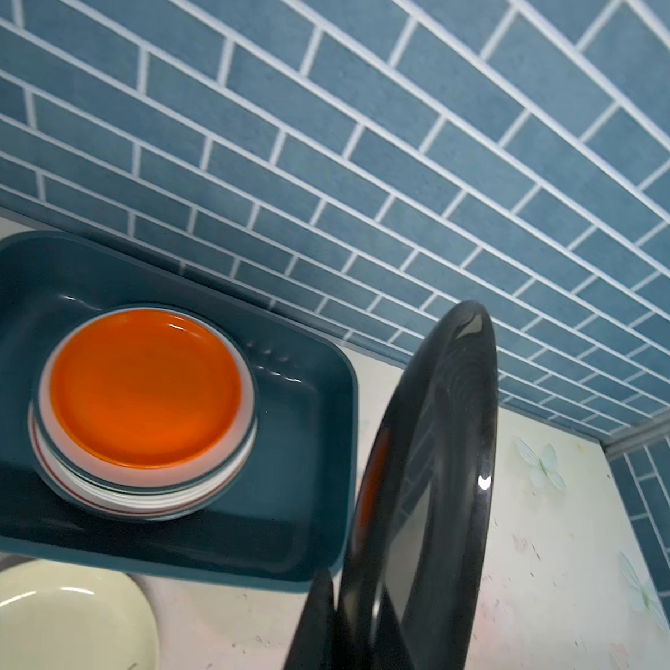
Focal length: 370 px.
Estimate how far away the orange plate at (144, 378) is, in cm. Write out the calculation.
Actual size ~ 14.5 cm
Edge pixels: (140, 309), (150, 468)
Size in pixels = sqrt((150 - 140)**2 + (468 - 309)**2) = 159 px
Depth = focal length * actual size / size in pixels = 370 * 14.5 / 159 = 33.7 cm
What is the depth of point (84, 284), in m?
0.380
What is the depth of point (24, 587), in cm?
26.7
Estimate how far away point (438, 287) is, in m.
0.504
